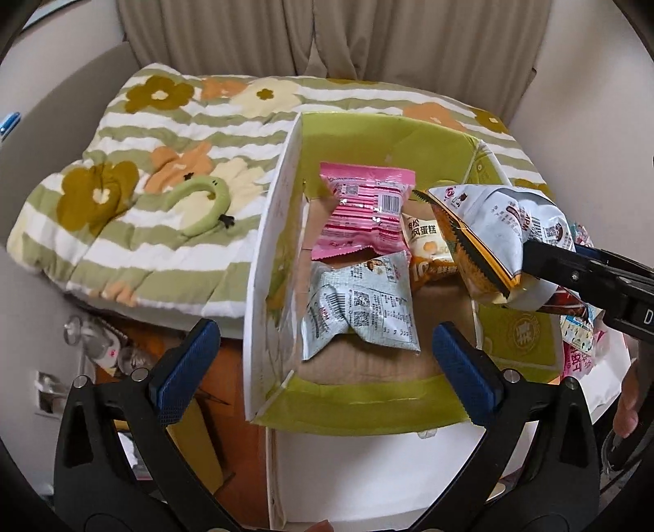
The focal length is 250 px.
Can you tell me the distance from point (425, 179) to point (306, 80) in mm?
963

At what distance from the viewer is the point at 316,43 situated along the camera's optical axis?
86.5cm

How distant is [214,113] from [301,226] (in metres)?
0.802

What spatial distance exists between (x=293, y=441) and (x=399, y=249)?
24.3cm

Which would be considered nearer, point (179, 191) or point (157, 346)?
point (179, 191)

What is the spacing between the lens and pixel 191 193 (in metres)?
0.594

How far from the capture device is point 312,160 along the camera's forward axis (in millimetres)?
311

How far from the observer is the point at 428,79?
1012 millimetres

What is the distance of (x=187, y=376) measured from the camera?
0.242ft

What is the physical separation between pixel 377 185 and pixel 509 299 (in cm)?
19.4

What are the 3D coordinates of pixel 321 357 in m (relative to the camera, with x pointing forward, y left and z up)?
(0.250, 0.006, -0.112)

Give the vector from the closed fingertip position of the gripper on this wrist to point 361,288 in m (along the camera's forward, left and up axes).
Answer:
(0.097, -0.031, 0.001)

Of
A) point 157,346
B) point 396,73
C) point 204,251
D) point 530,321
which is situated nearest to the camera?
point 530,321

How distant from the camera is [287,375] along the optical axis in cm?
22.6

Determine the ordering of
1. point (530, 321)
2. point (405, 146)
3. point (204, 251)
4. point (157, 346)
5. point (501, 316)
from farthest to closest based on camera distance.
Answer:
point (157, 346)
point (204, 251)
point (405, 146)
point (501, 316)
point (530, 321)

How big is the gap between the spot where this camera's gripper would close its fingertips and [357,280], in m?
0.106

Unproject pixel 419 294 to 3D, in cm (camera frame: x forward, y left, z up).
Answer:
(29.3, -11.4, -5.4)

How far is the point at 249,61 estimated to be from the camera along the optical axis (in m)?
0.963

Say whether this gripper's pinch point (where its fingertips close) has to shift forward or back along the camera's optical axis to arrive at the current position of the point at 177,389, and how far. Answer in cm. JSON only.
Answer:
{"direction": "back", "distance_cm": 6.5}

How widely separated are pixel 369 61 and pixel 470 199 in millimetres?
1211

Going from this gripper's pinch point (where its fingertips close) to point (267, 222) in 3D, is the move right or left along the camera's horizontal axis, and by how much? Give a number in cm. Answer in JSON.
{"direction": "left", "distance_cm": 4.5}

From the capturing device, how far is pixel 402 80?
3.389 feet

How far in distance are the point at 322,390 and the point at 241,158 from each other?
66.0cm

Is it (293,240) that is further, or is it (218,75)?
(218,75)

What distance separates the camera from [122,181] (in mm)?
538

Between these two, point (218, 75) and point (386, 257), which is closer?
point (386, 257)

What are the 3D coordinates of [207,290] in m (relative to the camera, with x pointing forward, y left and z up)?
(0.469, 0.246, -0.080)
